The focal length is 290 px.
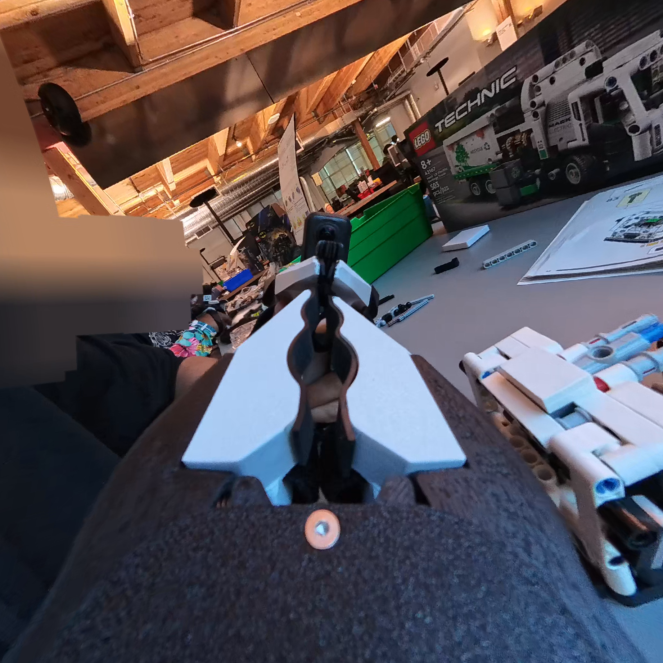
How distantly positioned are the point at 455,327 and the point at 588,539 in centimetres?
20.4

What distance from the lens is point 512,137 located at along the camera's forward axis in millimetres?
380

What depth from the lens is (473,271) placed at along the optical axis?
35.5 centimetres

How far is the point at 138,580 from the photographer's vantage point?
44mm

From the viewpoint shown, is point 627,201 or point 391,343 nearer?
point 391,343

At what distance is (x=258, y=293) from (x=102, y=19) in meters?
3.522

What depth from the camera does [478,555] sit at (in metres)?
0.047

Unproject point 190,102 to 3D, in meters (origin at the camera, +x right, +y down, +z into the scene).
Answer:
(-1.730, -2.805, 3.491)

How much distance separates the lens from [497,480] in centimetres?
6.1

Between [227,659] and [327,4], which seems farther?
[327,4]

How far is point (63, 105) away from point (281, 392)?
164.88 inches

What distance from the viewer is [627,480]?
7.4cm

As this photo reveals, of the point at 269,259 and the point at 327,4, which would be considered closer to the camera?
the point at 269,259

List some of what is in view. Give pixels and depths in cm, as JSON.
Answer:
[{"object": "open instruction booklet", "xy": [617, 238], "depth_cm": 24.9}, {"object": "green bin", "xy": [389, 226], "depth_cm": 53.7}]

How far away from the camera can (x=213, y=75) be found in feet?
11.538

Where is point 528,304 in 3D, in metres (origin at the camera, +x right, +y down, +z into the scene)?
(0.167, -0.023, 0.248)

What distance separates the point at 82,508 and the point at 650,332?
0.322 meters

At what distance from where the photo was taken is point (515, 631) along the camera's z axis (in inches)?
1.58
